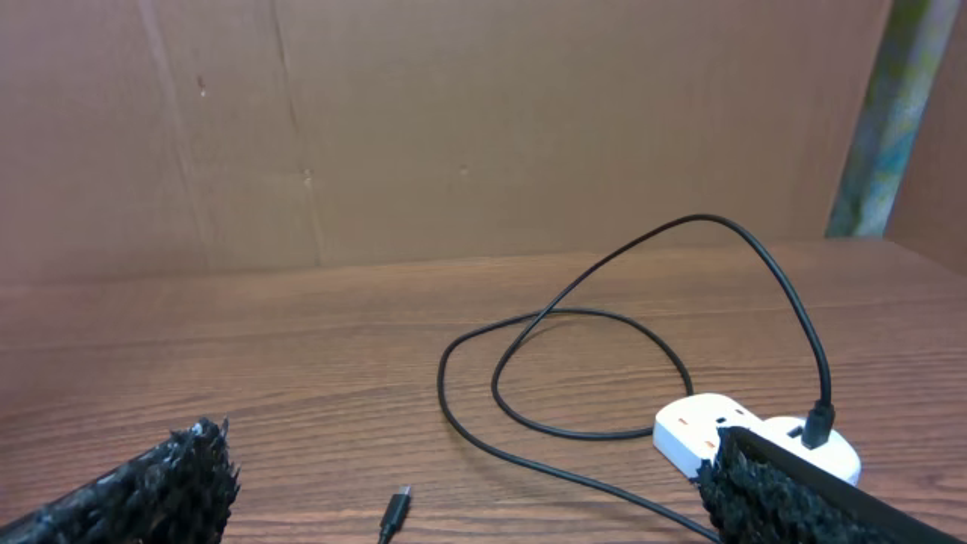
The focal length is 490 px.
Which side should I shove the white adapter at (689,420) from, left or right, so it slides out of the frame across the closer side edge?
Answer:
Left
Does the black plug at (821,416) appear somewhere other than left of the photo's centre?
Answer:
Yes
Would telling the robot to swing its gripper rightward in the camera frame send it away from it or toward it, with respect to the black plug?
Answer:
Toward it
